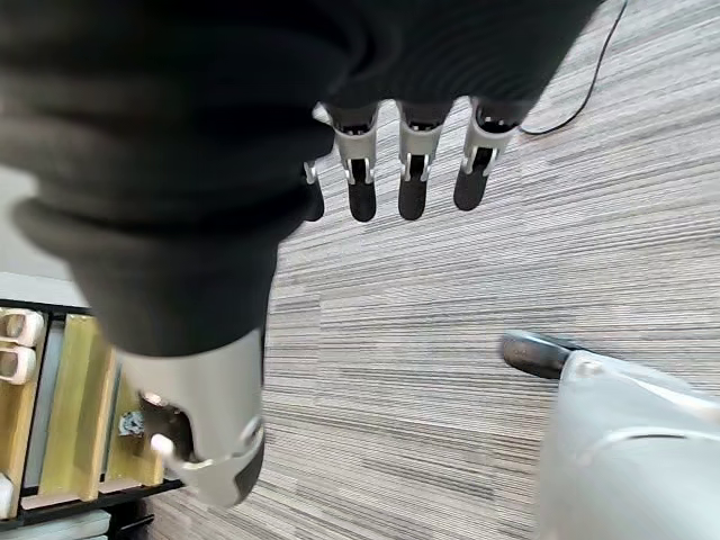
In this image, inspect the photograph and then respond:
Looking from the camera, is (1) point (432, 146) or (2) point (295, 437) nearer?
(1) point (432, 146)

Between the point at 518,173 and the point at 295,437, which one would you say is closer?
the point at 518,173

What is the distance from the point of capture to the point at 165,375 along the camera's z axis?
0.061 m

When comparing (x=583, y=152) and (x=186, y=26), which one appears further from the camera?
(x=583, y=152)

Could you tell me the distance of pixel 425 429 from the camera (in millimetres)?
684

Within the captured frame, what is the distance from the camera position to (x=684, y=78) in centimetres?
52.4

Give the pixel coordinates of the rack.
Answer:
[68, 419]

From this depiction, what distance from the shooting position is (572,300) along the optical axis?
56.9 centimetres

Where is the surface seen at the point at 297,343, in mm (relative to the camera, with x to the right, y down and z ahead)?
(-122, 152, 937)

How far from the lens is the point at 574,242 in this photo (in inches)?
22.89

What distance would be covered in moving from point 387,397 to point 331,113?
0.718 m

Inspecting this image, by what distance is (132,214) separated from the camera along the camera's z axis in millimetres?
46

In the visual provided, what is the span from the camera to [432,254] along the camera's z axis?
2.413 feet

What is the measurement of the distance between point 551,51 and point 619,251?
61.8cm

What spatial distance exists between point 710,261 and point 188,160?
2.232ft

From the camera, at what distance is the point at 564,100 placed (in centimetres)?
62.7

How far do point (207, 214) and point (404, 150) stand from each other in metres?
0.106

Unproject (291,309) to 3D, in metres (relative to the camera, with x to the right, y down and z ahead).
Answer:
(-0.143, 0.064, 0.972)
